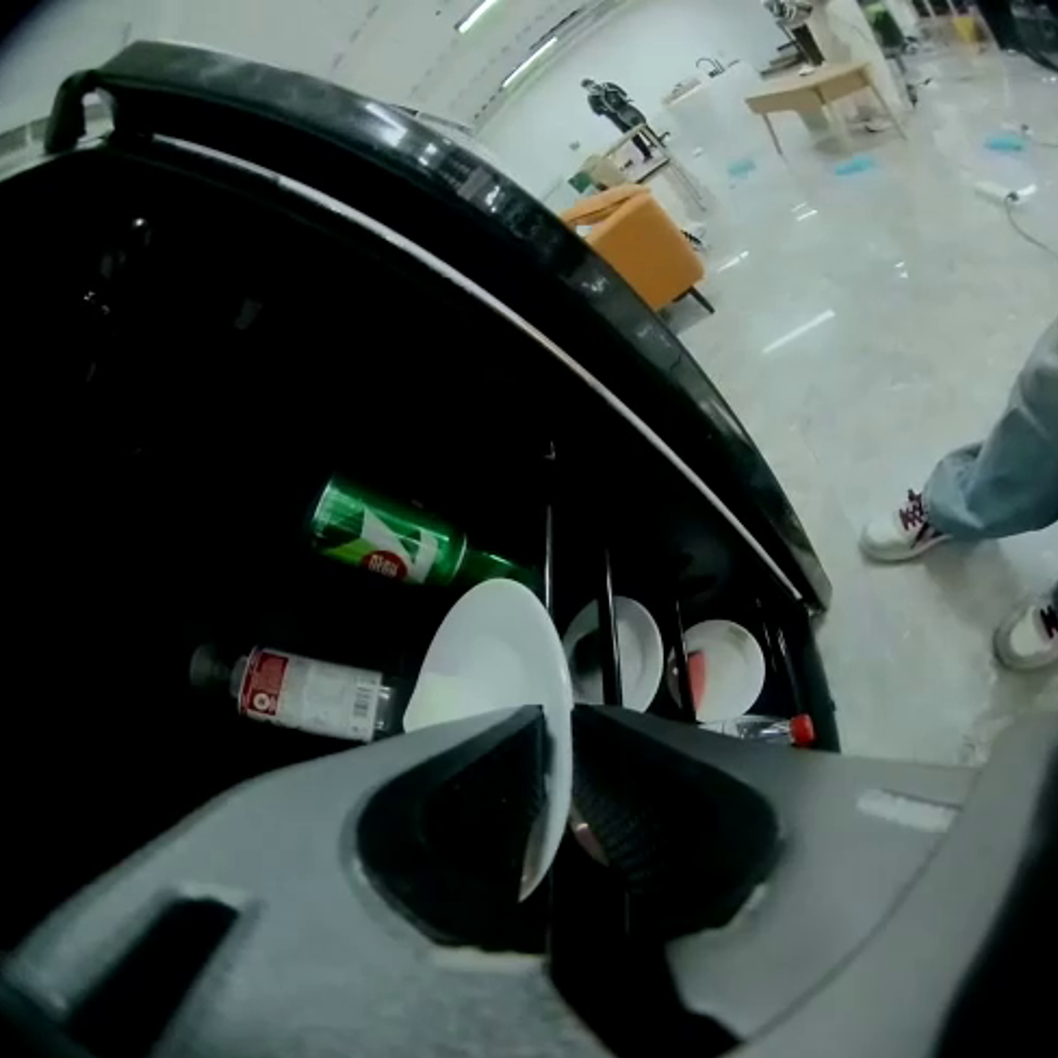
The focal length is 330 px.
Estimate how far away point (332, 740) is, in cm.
22.6
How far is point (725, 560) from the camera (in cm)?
35.6
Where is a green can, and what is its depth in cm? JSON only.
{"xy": [363, 530], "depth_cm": 20.6}
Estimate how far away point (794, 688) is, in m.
0.412
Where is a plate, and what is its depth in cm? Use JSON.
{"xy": [638, 634], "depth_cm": 33.4}
